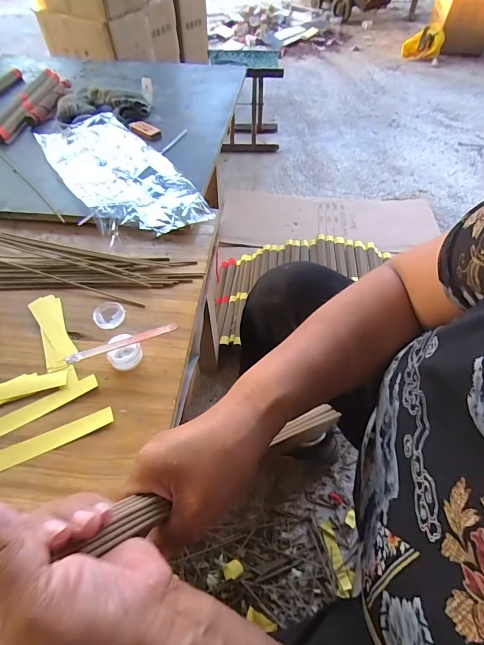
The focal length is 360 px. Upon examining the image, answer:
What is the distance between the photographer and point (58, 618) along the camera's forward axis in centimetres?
14.3

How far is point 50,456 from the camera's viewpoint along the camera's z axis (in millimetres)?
351

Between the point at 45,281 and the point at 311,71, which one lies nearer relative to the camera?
the point at 45,281

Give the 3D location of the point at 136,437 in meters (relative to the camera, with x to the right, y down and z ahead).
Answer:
(-0.106, 0.116, 0.363)

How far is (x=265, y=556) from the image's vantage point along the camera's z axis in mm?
654

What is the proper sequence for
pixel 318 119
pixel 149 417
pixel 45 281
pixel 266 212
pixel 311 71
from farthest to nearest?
pixel 311 71 > pixel 318 119 > pixel 266 212 > pixel 45 281 > pixel 149 417

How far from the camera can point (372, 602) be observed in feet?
0.68

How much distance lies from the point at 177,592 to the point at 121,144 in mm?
697

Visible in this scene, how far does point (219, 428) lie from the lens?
22.9 centimetres

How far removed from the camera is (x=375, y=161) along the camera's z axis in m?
1.44

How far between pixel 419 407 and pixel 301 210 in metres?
1.12

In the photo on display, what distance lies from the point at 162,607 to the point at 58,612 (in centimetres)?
4.9

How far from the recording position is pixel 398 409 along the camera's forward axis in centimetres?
23.2

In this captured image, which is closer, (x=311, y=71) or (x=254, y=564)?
(x=254, y=564)

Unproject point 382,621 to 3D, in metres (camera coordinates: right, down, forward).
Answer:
(0.077, 0.165, 0.197)

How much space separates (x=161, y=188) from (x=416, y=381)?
505 millimetres

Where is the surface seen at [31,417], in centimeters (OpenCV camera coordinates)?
(-22.0, 9.9, 37.4)

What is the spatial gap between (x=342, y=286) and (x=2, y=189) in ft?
1.95

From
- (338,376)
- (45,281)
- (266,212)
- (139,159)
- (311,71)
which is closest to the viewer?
(338,376)

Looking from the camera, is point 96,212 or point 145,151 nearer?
point 96,212

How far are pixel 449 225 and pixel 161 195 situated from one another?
99.8 centimetres

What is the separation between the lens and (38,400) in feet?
1.26

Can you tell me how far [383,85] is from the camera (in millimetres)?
1860
